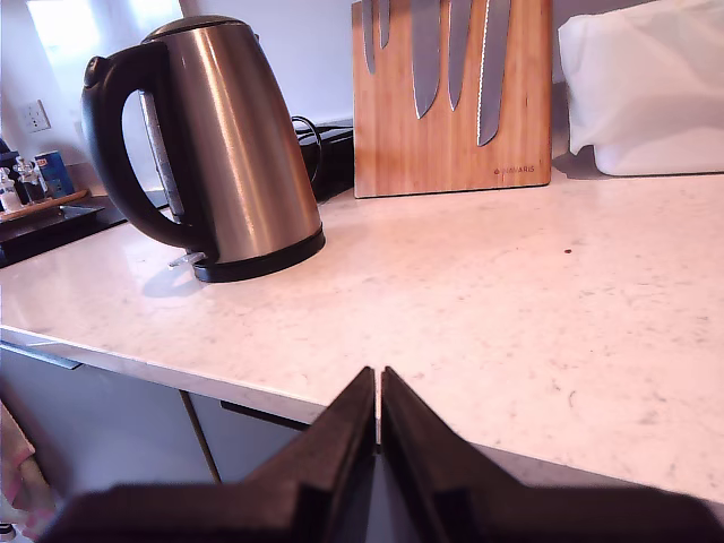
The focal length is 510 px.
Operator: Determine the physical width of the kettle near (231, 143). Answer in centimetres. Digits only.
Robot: 19.1
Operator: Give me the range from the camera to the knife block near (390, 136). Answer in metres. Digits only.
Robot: 0.737
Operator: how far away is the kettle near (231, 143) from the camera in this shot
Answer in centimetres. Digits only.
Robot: 48.5
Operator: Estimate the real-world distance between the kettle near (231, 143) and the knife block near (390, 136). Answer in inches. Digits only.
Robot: 12.1
